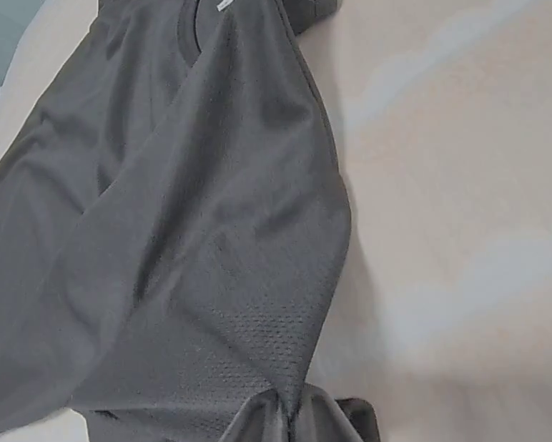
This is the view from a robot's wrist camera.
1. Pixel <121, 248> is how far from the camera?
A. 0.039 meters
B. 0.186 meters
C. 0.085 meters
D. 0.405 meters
B
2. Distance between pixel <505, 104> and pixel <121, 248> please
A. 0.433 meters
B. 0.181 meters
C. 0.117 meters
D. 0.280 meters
B
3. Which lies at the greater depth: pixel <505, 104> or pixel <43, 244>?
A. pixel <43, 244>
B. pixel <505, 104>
A
